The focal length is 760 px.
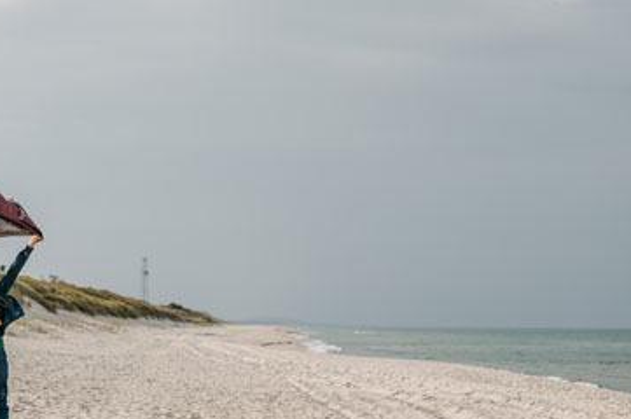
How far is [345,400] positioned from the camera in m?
18.6

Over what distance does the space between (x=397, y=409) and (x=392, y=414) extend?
2.97ft

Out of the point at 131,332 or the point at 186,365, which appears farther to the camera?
the point at 131,332

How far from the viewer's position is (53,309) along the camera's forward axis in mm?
49090

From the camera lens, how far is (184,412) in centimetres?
1492

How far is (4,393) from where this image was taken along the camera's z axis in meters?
8.01

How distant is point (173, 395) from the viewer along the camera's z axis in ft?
57.7

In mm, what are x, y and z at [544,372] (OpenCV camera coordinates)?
(10392, 7619, 37799)

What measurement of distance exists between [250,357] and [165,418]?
2121 cm

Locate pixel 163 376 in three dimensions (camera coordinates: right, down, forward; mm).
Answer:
(-4509, 4921, 22116)

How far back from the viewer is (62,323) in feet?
137

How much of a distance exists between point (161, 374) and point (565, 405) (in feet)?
36.0

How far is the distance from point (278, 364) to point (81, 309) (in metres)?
30.9

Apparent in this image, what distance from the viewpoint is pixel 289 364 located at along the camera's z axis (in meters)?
31.1

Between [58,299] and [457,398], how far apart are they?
1620 inches

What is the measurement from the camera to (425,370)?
29.4 meters

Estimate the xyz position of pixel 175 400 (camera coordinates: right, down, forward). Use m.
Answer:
(-3.12, 4.24, 16.68)

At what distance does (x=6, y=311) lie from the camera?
783 cm

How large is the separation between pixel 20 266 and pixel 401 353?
154 feet
